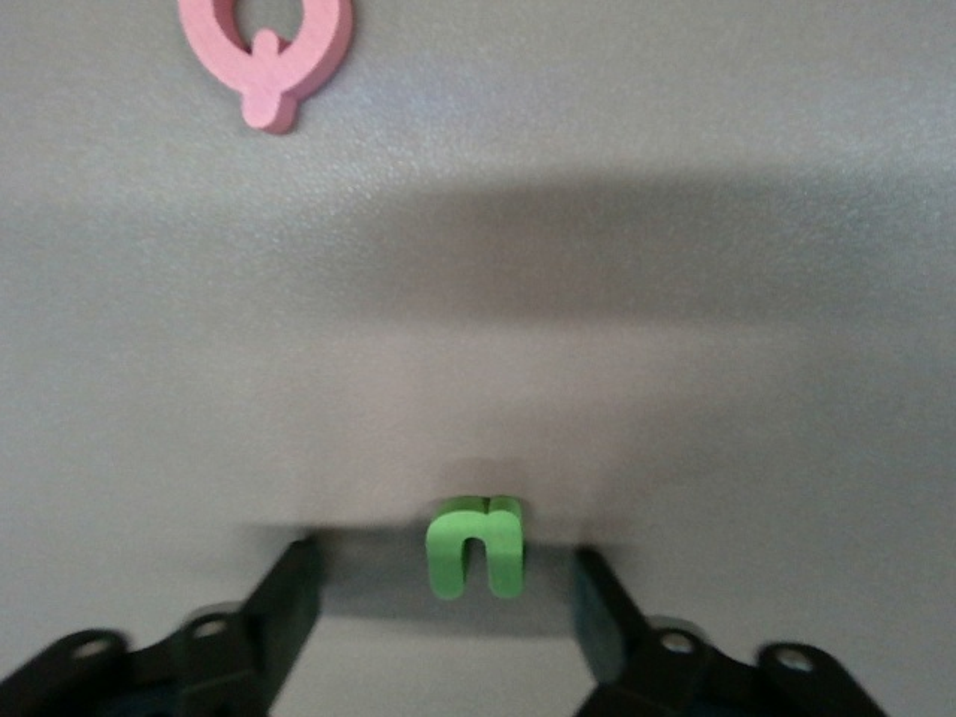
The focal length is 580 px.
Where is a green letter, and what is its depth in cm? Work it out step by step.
Location: (493, 522)
Edges: (426, 548), (523, 545)
Size in the image = √((523 − 426)² + (548 − 545)²) = 97 px
True size ≈ 2.4 cm
Distance = focal length × true size / size in the image = 580 × 2.4 / 97 = 14.4 cm
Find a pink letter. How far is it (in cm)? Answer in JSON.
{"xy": [274, 75], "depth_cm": 11.9}
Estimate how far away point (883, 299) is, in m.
0.127
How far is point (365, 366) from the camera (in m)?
0.140
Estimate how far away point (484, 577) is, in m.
0.152
